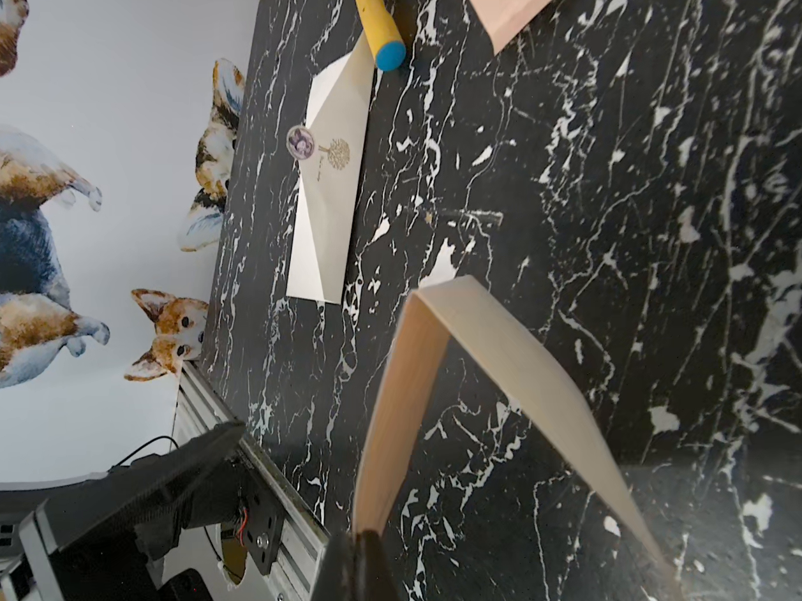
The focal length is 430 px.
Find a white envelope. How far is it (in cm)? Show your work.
Position in the image: (335, 119)
Opposite edges: (299, 162), (360, 170)
Span in pixels = sqrt((360 - 299)**2 + (170 - 162)**2) = 62 px
True span ~ 5.3 cm
Depth = focal length * true span / span in pixels = 430 * 5.3 / 62 = 36.8 cm
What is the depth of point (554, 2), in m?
0.242
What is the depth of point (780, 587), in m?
0.149
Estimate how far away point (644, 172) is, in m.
0.197
